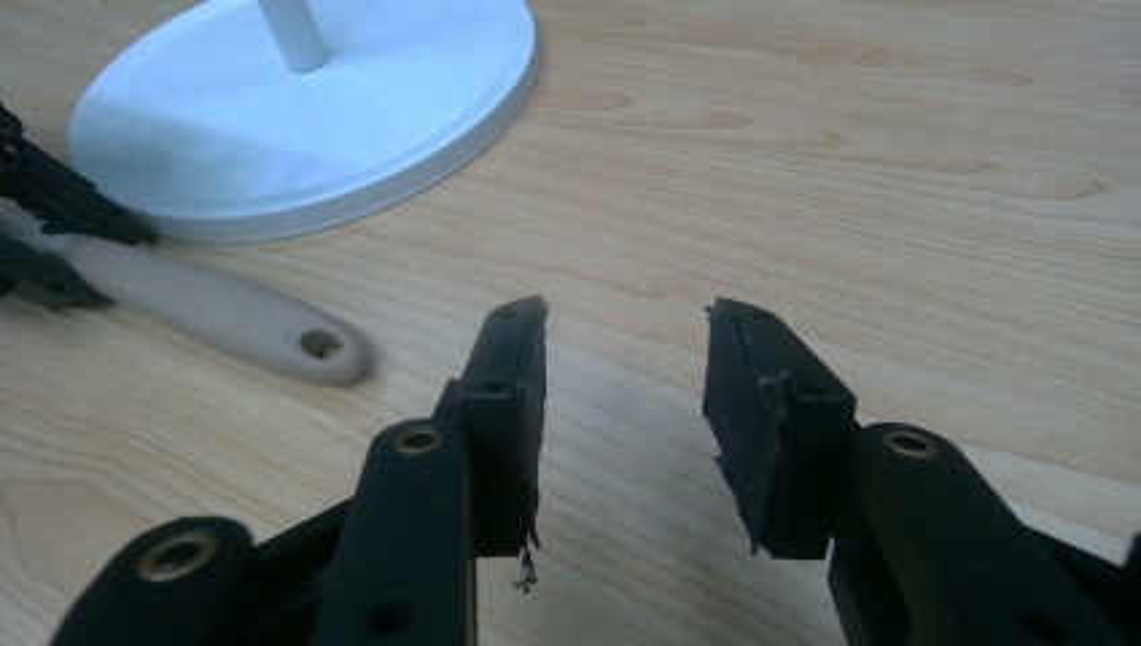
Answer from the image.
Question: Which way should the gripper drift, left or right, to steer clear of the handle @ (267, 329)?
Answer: Right.

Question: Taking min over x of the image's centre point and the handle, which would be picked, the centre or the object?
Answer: The object.

